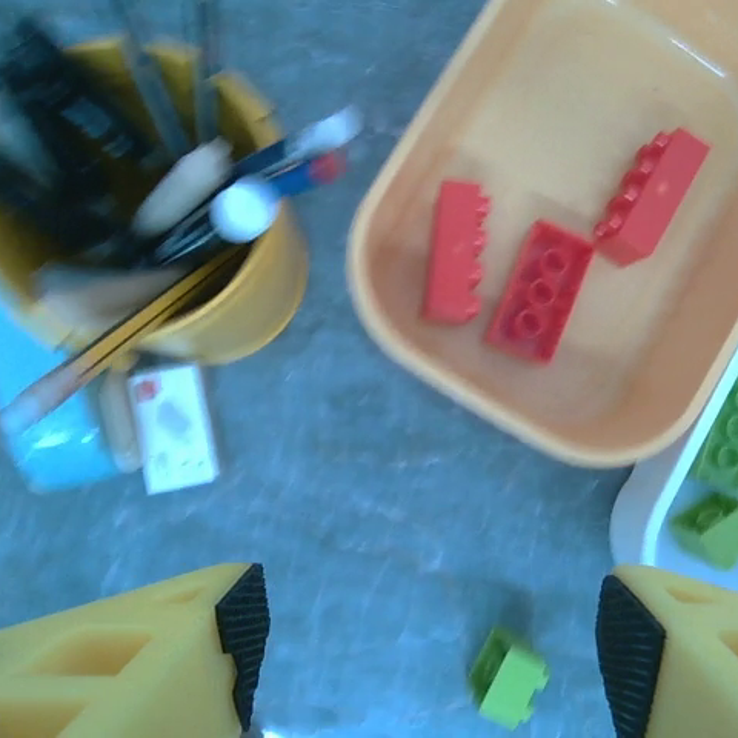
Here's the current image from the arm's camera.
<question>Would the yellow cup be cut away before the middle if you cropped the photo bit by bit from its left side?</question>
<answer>yes</answer>
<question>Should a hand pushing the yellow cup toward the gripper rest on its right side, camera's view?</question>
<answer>no</answer>
